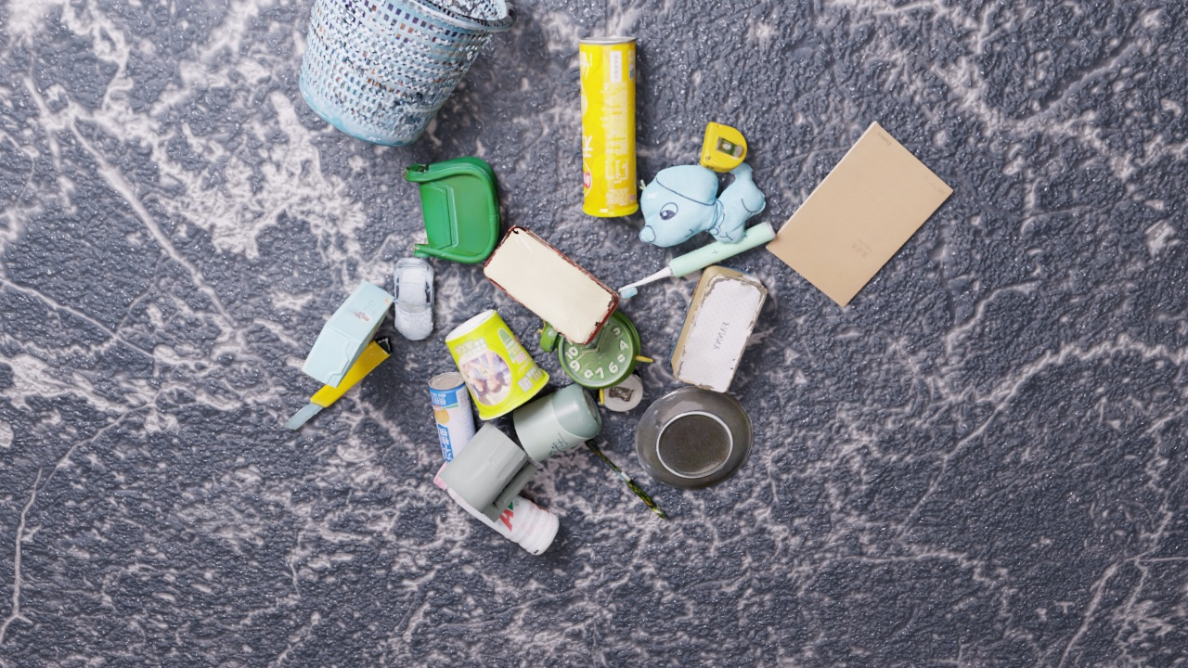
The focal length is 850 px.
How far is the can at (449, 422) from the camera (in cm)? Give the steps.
Opposite edges: (442, 373), (458, 452)
Actual size across the view ≈ 11.8 cm
Size in pixels = sqrt((458 - 442)^2 + (452 - 373)^2) = 81 px
Distance = focal length * actual size / size in pixels = 850 * 11.8 / 81 = 123.8 cm
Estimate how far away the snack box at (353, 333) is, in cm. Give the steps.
Opposite edges: (380, 287), (312, 378)
Actual size across the view ≈ 14.8 cm
Size in pixels = sqrt((380 - 312)^2 + (378 - 287)^2) = 114 px
Distance = focal length * actual size / size in pixels = 850 * 14.8 / 114 = 110.4 cm
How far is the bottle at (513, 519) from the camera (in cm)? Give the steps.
Opposite edges: (435, 475), (553, 539)
Actual size across the view ≈ 20.3 cm
Size in pixels = sqrt((553 - 435)^2 + (539 - 475)^2) = 134 px
Distance = focal length * actual size / size in pixels = 850 * 20.3 / 134 = 128.8 cm
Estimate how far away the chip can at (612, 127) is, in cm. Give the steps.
Opposite edges: (606, 37), (611, 216)
Actual size across the view ≈ 22.4 cm
Size in pixels = sqrt((611 - 606)^2 + (216 - 37)^2) = 179 px
Distance = focal length * actual size / size in pixels = 850 * 22.4 / 179 = 106.4 cm
